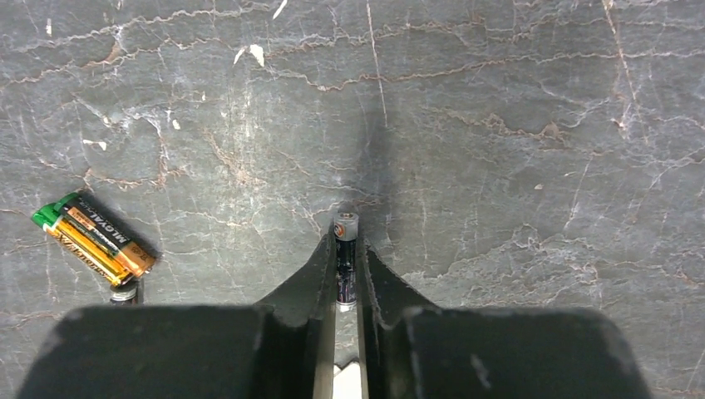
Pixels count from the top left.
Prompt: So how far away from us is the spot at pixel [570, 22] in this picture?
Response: 0.129 m.

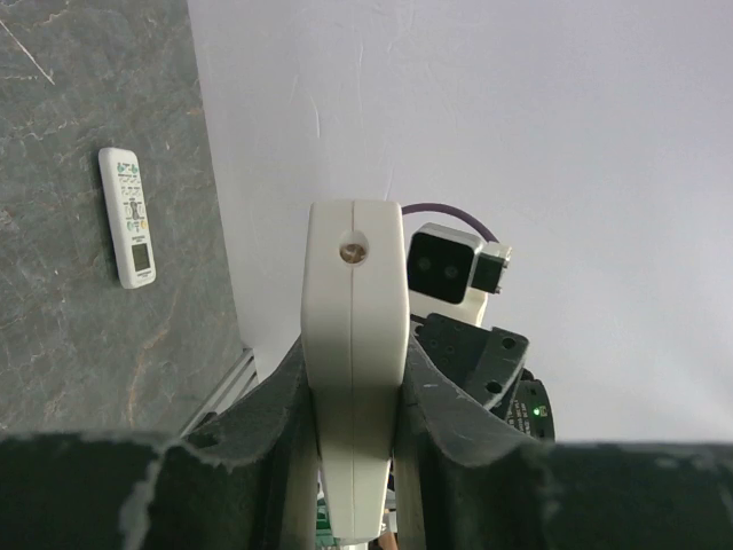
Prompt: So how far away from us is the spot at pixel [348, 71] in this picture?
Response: 0.759 m.

